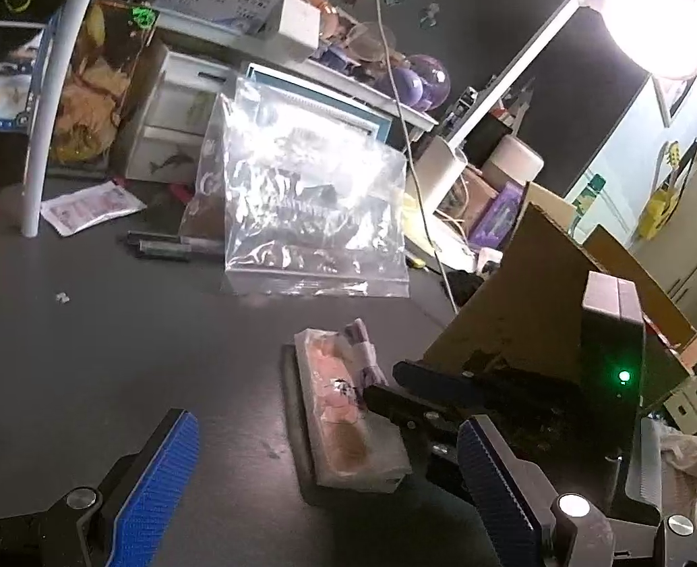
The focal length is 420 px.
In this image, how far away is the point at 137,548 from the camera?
0.065 m

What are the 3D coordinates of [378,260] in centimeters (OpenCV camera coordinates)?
(3.0, -2.2, 40.9)

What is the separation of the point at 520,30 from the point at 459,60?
0.536 ft

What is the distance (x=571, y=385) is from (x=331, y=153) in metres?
0.277

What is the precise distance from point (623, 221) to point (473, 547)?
5.833ft

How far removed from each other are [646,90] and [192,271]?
5.220ft

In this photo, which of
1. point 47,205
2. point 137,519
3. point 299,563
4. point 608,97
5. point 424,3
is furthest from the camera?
point 608,97

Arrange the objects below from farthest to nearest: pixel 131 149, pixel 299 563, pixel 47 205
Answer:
pixel 131 149 → pixel 47 205 → pixel 299 563

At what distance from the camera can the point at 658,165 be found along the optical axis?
63.20 inches

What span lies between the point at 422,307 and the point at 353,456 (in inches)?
9.33

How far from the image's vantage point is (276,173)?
321 mm

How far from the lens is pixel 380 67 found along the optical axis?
0.438 meters

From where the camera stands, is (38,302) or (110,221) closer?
(38,302)

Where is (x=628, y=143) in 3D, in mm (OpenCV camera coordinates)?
(1072, -546, 1259)

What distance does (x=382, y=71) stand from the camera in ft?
1.399

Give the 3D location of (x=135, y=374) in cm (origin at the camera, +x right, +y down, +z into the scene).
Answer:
(-11.5, 4.8, 20.1)

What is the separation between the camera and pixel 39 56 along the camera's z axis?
0.179 metres

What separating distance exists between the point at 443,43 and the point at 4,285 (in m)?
0.678

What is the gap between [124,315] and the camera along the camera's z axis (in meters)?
0.225

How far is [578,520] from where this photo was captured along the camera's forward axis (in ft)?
0.214

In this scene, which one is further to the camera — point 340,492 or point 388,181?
point 388,181

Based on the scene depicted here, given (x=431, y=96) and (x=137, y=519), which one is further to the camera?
(x=431, y=96)

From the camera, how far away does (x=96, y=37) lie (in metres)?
0.231
